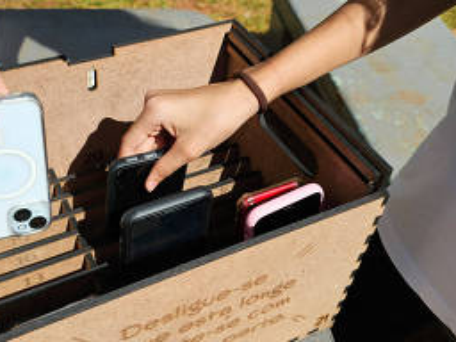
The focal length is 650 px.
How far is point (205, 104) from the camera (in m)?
0.65
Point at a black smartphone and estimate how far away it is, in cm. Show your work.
Position in the image: (164, 230)
Endpoints: (120, 262), (211, 200)
Size in pixels = √((211 - 120)² + (262 - 200)²) = 110 px
Real size ≈ 9.8 cm
Depth = focal length · real size / size in pixels = 650 · 9.8 / 110 = 57.9 cm
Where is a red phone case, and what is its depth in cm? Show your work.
Position in the image: (262, 196)
Endpoints: (237, 212), (298, 179)
Size in pixels = √((298 - 237)² + (212 - 179)²) = 69 px
Real size ≈ 6.5 cm
Depth = focal length · real size / size in pixels = 650 · 6.5 / 69 = 61.2 cm
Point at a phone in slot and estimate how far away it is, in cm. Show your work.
Position in the image: (4, 170)
Endpoints: (0, 237), (6, 97)
Size in pixels = √((6 - 0)² + (237 - 97)²) = 140 px
Real size ≈ 13.9 cm
Depth = focal length · real size / size in pixels = 650 · 13.9 / 140 = 64.5 cm
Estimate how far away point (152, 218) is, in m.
0.56
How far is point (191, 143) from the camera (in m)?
0.64
